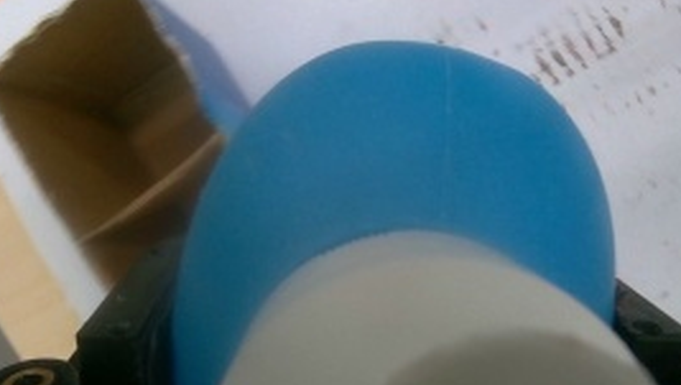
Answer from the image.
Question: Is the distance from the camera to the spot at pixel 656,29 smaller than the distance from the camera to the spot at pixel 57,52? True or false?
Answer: false

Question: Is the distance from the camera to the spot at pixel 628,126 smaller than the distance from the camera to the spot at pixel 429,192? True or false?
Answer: false

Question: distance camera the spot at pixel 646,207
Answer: 43.6 centimeters

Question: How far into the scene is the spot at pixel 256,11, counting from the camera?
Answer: 43.4 centimeters

